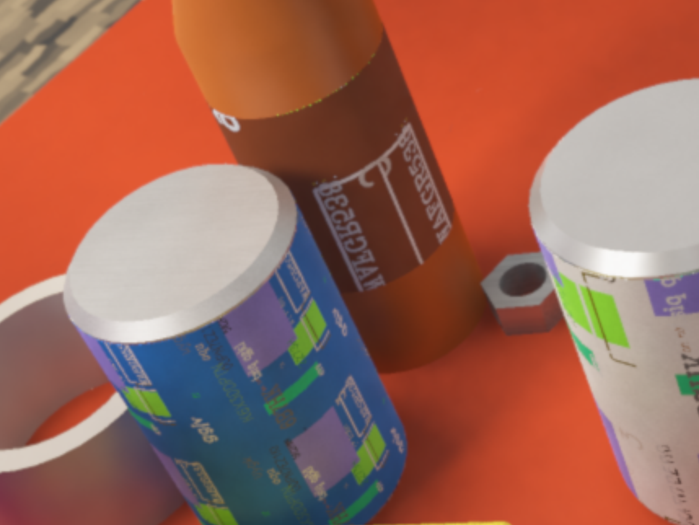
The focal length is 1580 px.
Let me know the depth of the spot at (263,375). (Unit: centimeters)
44.6

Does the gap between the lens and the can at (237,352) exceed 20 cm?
Yep

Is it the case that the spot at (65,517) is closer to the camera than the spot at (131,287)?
Nope

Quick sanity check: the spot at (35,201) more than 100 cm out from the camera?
Nope

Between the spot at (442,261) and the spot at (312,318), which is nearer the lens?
spot at (312,318)

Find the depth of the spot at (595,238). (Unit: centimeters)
39.4

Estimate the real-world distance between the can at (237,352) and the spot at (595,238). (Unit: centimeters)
10.6

